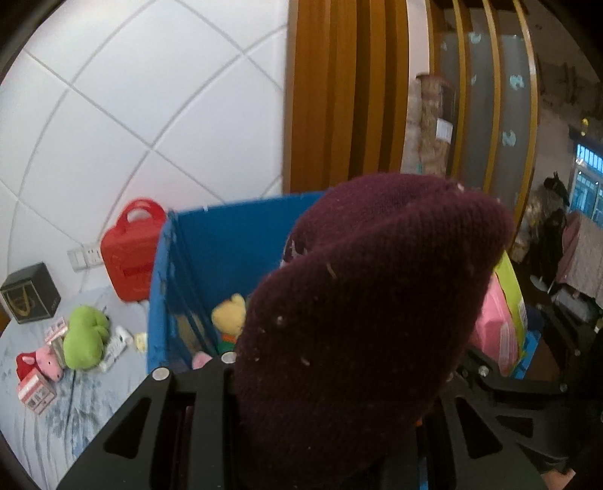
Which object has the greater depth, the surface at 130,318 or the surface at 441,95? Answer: the surface at 441,95
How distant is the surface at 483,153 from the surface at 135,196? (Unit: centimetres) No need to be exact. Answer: 152 centimetres
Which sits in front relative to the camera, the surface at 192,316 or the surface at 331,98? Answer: the surface at 192,316
